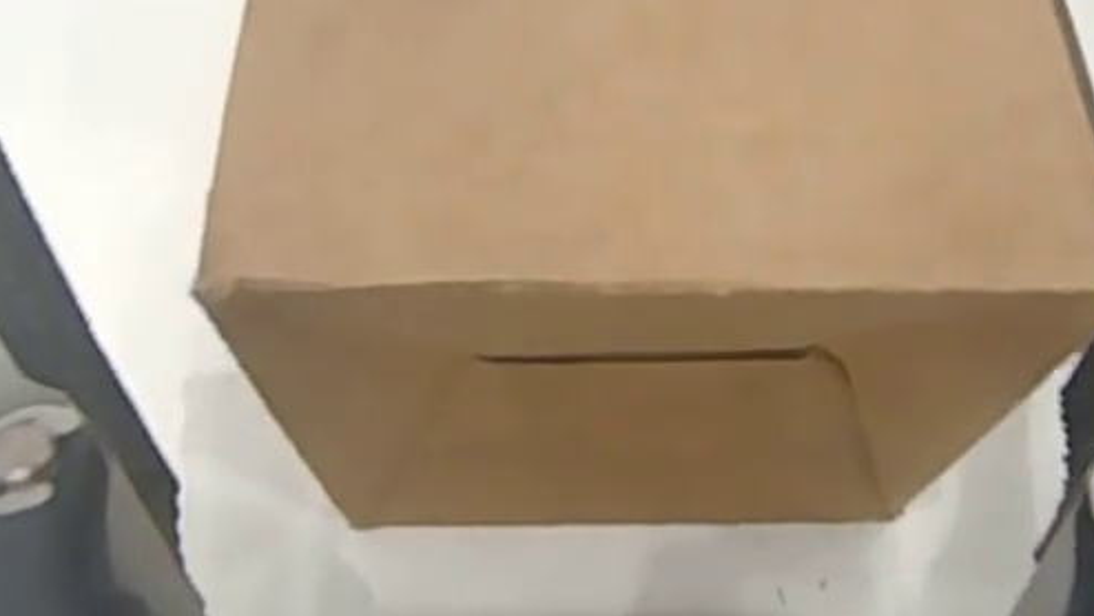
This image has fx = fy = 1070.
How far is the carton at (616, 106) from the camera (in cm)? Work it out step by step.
Physical size ~ 8.1 cm
Endpoints: (218, 149), (1081, 56)
Size in pixels = sqrt((1081 - 218)**2 + (149 - 56)**2) = 868 px
Distance = focal length * physical size / size in pixels = 1070 * 8.1 / 868 = 10.0 cm
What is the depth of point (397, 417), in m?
0.12
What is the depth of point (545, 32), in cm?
10.1
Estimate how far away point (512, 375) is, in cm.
10.5
